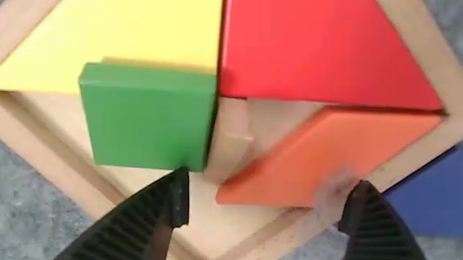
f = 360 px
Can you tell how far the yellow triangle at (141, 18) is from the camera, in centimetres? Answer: Roughly 10 centimetres.
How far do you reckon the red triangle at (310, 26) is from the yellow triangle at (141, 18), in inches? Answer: Roughly 2 inches.
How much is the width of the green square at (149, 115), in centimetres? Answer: Roughly 4 centimetres.
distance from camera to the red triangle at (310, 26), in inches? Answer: Roughly 4 inches.
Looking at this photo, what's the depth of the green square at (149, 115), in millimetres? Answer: Roughly 103 millimetres.
